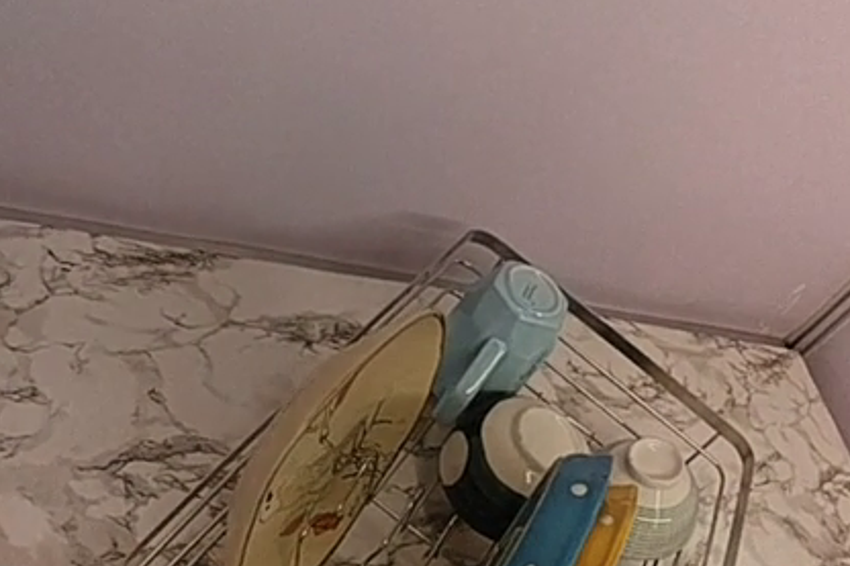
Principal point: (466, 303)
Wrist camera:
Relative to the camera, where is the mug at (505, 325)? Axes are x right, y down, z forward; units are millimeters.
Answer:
(27, 15, 481)
